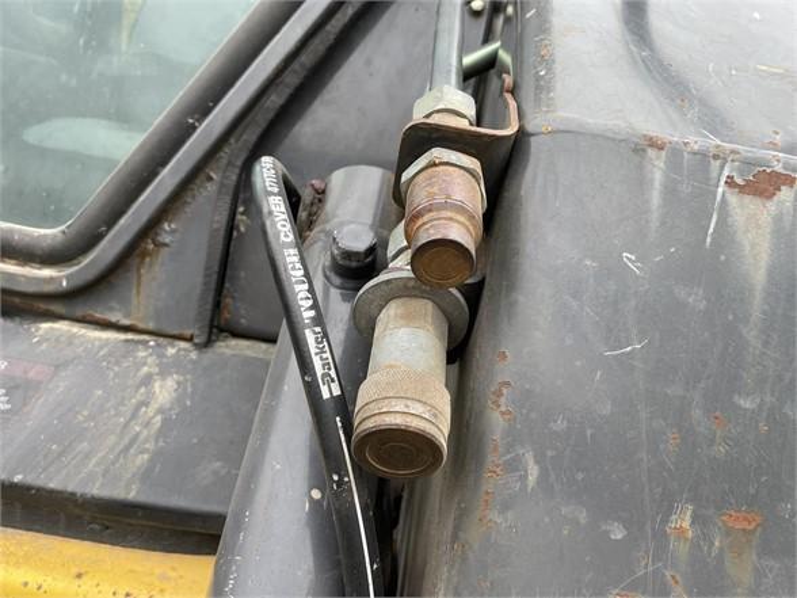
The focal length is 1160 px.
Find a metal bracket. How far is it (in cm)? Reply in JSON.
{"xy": [462, 143], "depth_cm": 56.5}
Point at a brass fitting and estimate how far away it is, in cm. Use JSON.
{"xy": [404, 392], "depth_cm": 49.5}
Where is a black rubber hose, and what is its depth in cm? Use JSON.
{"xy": [317, 380], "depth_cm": 56.2}
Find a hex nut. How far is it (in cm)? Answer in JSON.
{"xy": [439, 160], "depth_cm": 54.3}
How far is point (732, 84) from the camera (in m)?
0.611
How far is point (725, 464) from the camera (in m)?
0.514
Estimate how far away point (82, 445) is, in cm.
73.3
